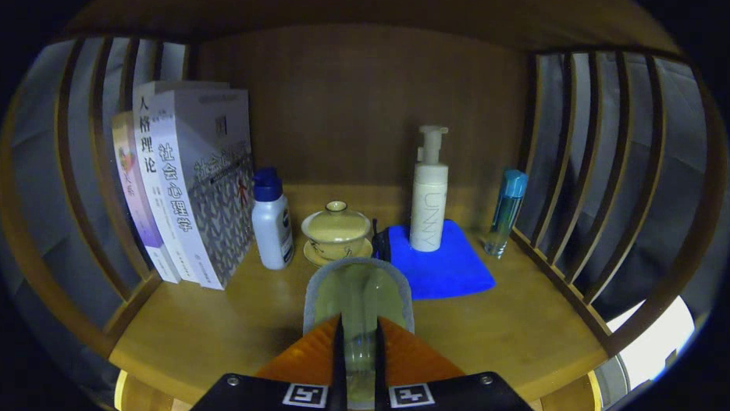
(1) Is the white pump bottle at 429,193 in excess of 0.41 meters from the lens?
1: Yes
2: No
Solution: 2
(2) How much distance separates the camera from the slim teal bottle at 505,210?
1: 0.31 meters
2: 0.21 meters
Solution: 1
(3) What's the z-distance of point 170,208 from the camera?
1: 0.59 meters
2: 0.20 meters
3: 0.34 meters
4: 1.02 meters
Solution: 2
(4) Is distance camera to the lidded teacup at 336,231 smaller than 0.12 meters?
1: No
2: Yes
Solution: 1
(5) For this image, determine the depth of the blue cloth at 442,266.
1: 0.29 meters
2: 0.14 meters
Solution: 1
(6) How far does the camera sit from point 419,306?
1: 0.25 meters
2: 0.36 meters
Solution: 1
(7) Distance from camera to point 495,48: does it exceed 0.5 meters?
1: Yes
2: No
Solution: 2
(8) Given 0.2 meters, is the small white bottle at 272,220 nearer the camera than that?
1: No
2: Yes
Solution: 1
